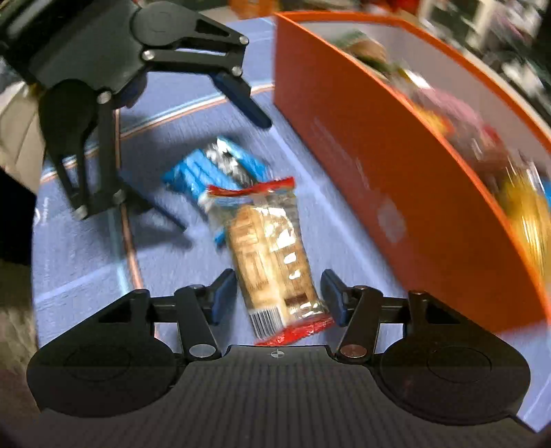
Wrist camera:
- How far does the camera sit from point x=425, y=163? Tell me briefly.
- Point x=425, y=163 sits about 113 millimetres away.
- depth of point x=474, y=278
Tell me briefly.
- Somewhere near 102 millimetres.
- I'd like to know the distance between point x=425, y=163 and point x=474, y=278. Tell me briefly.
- About 66 millimetres, straight-line.
